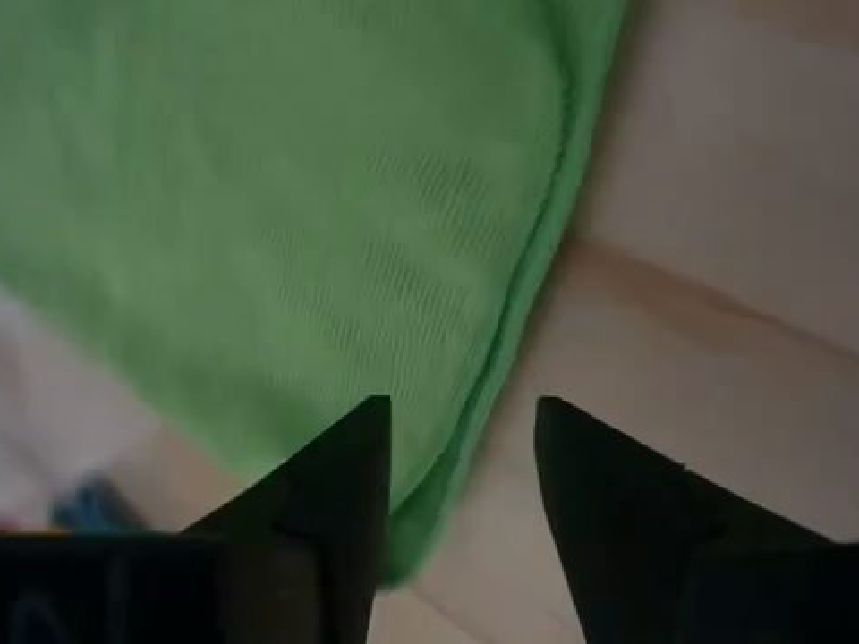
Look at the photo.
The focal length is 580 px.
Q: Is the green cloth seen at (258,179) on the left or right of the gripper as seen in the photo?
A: Left.
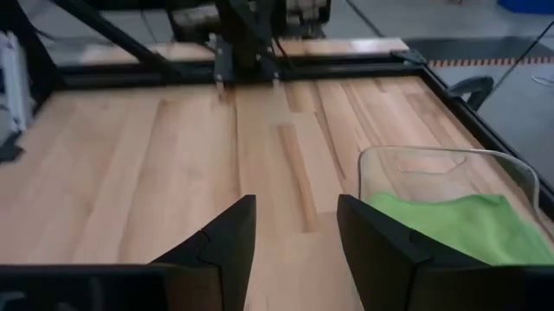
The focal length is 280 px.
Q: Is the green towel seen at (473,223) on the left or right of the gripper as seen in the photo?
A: Right.
